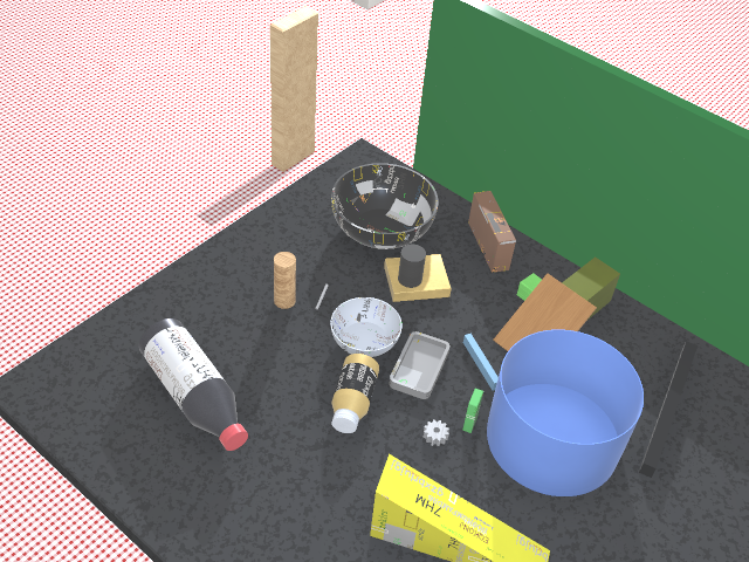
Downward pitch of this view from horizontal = 46°
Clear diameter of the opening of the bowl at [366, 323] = 0.088 metres
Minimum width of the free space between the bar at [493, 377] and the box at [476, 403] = 0.048 metres
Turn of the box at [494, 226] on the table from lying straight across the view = 75°
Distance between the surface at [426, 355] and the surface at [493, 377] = 0.091 metres
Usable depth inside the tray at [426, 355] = 0.009 metres
